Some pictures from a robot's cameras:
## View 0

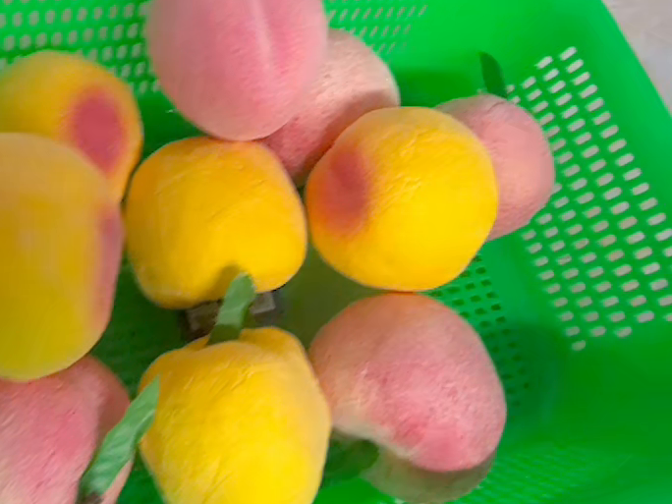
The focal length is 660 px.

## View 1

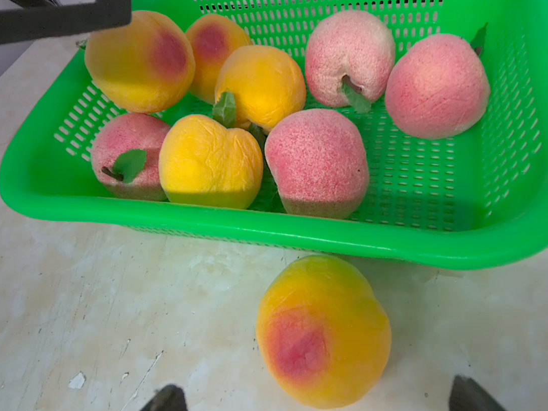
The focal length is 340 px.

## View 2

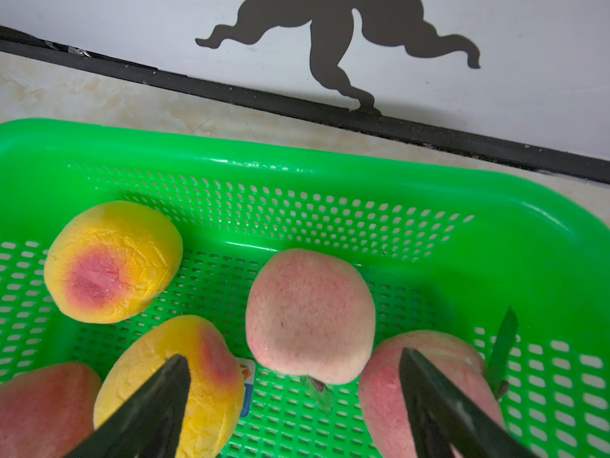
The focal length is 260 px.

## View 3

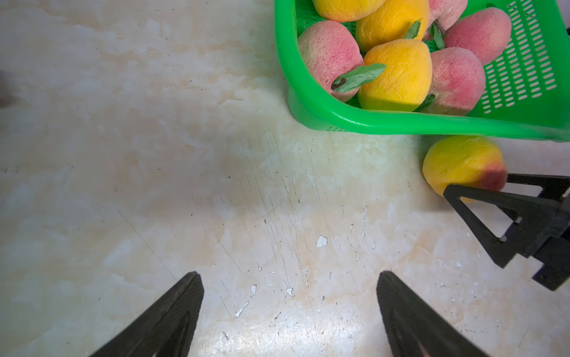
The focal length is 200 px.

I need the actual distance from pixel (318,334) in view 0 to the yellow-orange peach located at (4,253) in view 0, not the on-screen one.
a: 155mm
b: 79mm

a: 155mm

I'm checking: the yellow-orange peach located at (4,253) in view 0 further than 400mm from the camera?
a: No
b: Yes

a: No

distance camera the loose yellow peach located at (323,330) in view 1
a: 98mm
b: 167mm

b: 167mm

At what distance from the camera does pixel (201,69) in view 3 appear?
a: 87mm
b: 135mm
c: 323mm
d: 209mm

d: 209mm

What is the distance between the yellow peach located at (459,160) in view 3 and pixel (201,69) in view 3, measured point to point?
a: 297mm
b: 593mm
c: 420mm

a: 297mm

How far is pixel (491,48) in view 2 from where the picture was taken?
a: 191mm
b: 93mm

a: 191mm

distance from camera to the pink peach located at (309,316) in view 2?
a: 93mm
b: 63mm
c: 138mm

c: 138mm

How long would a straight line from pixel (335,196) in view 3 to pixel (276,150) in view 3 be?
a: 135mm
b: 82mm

b: 82mm

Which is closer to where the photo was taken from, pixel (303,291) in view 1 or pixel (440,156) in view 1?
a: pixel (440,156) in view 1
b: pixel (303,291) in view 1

b: pixel (303,291) in view 1

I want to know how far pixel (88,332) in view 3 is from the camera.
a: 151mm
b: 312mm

a: 151mm

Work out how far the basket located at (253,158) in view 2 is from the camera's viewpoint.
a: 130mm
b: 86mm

a: 130mm

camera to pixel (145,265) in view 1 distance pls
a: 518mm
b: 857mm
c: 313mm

c: 313mm

